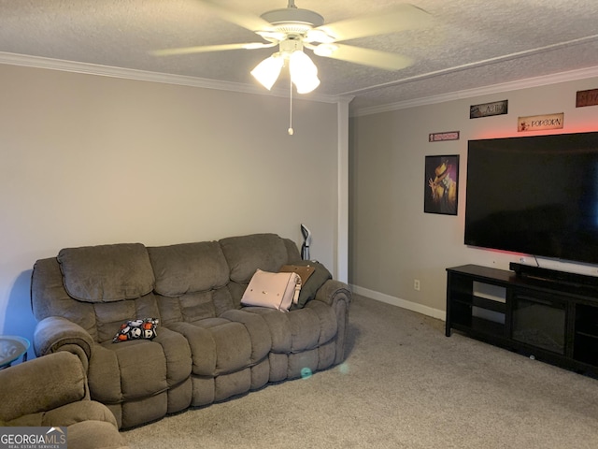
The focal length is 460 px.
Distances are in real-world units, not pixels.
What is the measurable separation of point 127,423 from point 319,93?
130 inches

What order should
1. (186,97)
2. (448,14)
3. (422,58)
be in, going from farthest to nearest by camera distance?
(186,97) > (422,58) > (448,14)

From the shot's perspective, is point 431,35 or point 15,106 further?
point 15,106

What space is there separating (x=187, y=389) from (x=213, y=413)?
234 mm

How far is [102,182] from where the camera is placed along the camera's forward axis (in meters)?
3.64

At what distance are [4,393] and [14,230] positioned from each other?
5.46 ft

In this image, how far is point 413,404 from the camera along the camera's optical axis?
3.05 m

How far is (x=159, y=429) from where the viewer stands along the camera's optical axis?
2.75 metres

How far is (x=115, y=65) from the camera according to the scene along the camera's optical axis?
3504mm

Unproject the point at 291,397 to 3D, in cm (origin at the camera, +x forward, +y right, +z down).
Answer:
(316, -5, 118)

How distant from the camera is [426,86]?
4.21 m

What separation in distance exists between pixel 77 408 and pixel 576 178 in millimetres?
3710

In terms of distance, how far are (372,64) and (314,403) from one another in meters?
2.40

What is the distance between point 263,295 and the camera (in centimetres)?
363

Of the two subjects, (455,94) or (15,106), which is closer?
(15,106)

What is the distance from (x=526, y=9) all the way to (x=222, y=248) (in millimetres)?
2725

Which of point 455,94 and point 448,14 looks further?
point 455,94

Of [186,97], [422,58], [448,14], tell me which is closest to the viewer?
[448,14]

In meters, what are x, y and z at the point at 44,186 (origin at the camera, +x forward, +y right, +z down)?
(3.40, -1.88, -0.28)

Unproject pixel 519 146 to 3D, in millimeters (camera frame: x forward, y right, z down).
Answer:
(3967, 1892, -671)

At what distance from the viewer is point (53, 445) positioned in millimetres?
1848

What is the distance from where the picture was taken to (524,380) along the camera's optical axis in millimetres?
3396

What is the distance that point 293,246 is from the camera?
4340 mm
